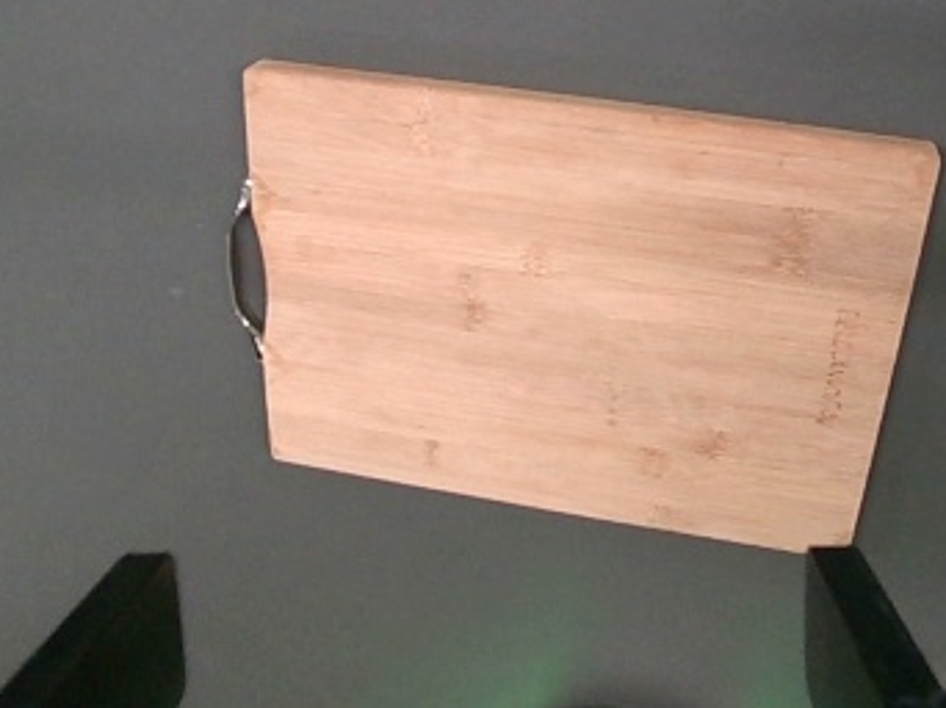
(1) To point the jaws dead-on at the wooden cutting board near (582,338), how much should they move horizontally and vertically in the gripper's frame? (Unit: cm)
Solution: right: 1.9, down: 3.5
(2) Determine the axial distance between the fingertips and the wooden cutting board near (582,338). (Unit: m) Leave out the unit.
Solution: 0.382
